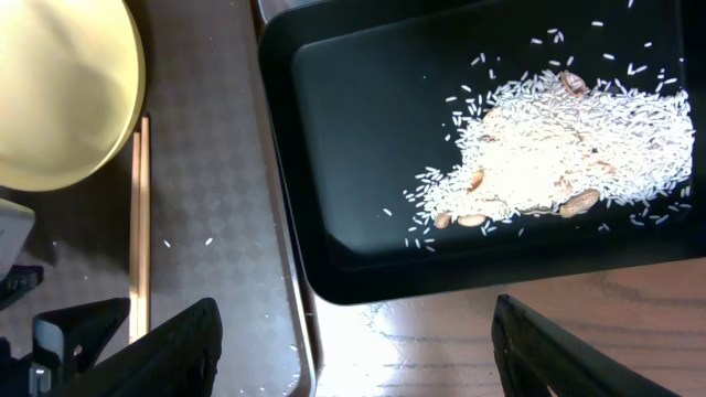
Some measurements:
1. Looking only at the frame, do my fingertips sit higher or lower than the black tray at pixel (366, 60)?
In the frame, the fingertips appear lower than the black tray at pixel (366, 60).
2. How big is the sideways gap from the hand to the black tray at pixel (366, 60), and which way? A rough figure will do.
Maybe 11 mm to the right.
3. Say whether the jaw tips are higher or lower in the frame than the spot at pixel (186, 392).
In the frame, the jaw tips appear higher than the spot at pixel (186, 392).
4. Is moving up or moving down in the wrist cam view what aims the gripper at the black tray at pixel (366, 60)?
Shift up, then it points at the black tray at pixel (366, 60).
